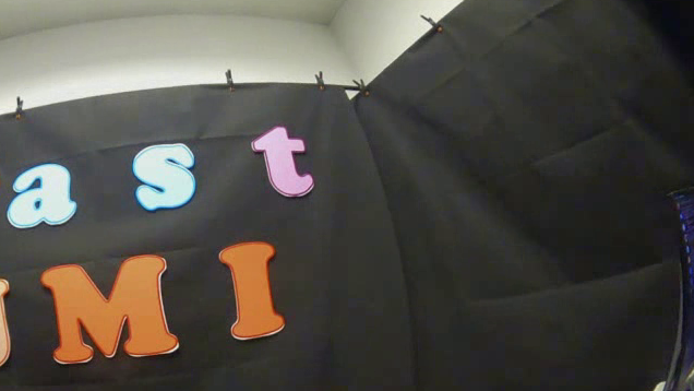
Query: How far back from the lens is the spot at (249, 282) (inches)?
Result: Somewhere near 43.3 in.
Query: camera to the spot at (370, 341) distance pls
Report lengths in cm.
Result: Its depth is about 122.5 cm.
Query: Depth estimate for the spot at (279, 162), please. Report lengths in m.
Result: Depth: 1.406 m.
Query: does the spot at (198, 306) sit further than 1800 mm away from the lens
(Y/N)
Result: N
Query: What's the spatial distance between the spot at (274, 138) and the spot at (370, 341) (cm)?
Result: Approximately 98.7 cm.
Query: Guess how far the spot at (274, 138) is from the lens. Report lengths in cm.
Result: Maybe 145.8 cm.
